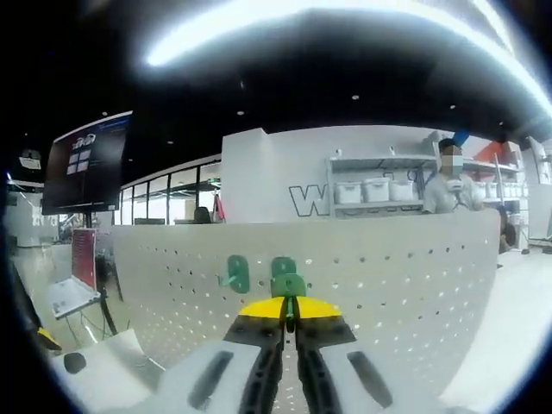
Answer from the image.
<question>From the camera, how far is the upright white perforated metal panel seen at [388, 285]?</question>
<answer>0.15m</answer>
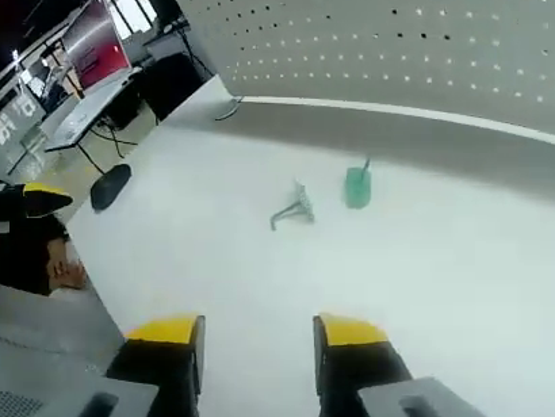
<question>From the camera, how far is the greyish-green hook seen at [293, 207]?</question>
<answer>0.28m</answer>
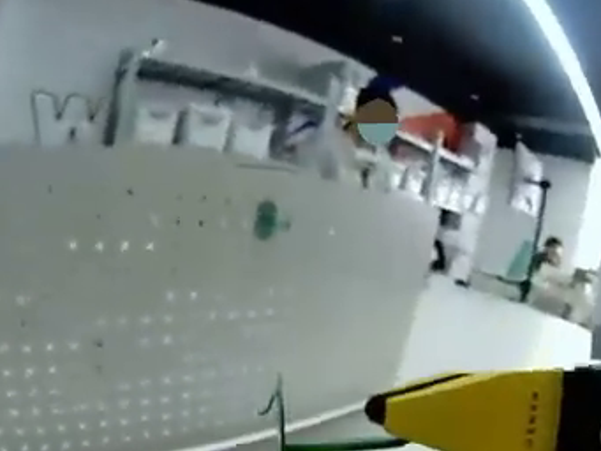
<question>From the camera, how far is the green hook seen at [265, 221]?</question>
<answer>0.42m</answer>
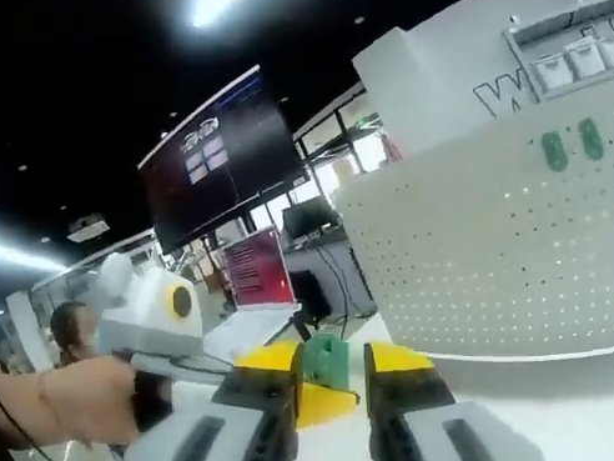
<question>From the camera, how far is the laptop seen at [253, 287]?</question>
<answer>0.85m</answer>
